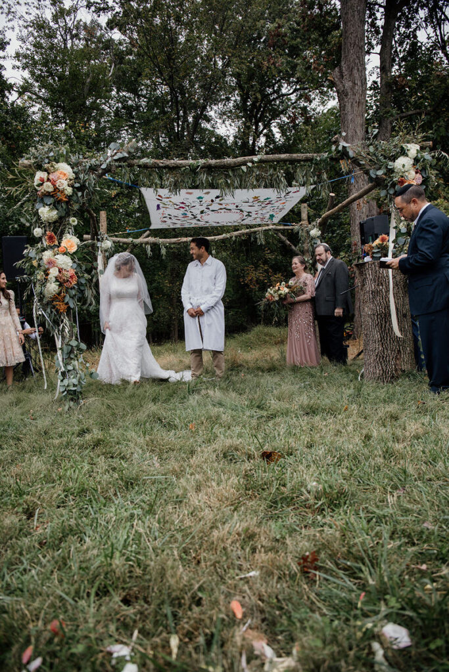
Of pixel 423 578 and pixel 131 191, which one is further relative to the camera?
pixel 131 191

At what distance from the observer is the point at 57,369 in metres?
5.10

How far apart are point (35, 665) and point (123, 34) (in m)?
18.1

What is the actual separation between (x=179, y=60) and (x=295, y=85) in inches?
179

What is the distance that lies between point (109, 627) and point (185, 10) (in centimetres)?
1735

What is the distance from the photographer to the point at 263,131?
17562 mm

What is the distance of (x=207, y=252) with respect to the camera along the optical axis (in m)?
6.50

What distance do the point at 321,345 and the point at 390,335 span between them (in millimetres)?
2082

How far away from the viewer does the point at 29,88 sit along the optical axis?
56.0 feet

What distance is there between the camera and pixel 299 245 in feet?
27.2

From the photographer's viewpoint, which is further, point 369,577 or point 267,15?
point 267,15

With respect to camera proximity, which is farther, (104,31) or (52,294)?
(104,31)

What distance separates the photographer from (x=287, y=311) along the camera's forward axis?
7.42m

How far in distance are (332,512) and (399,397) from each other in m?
2.48

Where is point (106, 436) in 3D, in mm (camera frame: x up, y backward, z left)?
(-789, -3449, 931)

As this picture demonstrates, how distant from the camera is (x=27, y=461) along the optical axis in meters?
2.95

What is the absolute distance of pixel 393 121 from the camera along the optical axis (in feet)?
36.4

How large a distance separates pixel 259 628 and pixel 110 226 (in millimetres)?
14427

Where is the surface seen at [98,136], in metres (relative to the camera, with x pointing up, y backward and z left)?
(8.11, -17.83, 5.10)

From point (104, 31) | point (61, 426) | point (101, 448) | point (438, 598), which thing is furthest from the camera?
point (104, 31)

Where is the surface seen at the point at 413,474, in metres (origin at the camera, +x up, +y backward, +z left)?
(-0.76, -2.40, -1.03)

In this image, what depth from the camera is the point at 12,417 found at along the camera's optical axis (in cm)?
430

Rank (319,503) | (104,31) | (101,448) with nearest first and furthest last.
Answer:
(319,503) < (101,448) < (104,31)
